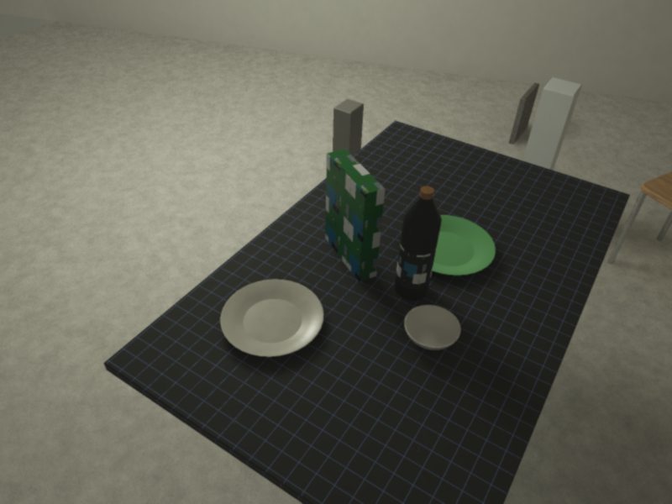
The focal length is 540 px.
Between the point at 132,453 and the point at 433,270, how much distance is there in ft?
4.138

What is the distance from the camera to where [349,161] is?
134.3 cm

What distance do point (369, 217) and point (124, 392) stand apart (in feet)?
4.406

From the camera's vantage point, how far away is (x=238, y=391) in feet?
3.839

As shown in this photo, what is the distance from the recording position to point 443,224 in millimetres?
1600

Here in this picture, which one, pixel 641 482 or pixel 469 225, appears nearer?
pixel 469 225

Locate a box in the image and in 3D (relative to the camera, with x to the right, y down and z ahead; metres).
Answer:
[353, 213], at (0.042, -0.094, 1.332)

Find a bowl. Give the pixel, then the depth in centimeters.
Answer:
(432,327), 131.3 centimeters

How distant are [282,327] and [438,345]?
36.9 cm

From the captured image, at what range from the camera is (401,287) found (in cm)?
137.1

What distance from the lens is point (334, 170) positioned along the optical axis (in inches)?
53.36

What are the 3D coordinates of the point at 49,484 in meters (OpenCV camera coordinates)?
(-0.954, 0.775, 1.814)

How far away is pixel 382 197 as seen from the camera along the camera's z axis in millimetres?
1275

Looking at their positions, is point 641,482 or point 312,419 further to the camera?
point 641,482

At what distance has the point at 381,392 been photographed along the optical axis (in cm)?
117.6

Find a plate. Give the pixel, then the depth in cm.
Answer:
(271,317), 132.3 cm

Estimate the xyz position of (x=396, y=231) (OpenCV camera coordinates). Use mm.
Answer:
(178, -60, 1590)

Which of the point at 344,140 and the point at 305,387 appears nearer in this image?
the point at 305,387

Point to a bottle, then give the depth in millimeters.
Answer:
[417, 247], 1265 millimeters

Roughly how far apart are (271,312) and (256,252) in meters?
0.232

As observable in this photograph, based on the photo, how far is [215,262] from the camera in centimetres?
264.5
